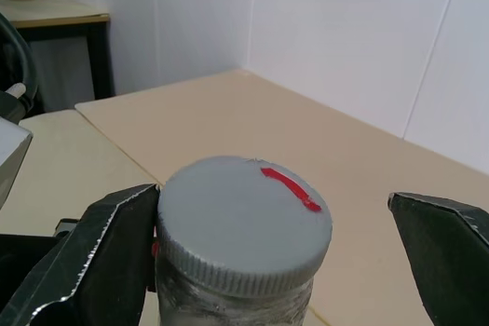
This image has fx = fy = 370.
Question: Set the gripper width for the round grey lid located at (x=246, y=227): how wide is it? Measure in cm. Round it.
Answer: 4 cm

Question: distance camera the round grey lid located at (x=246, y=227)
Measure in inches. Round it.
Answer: 3 in

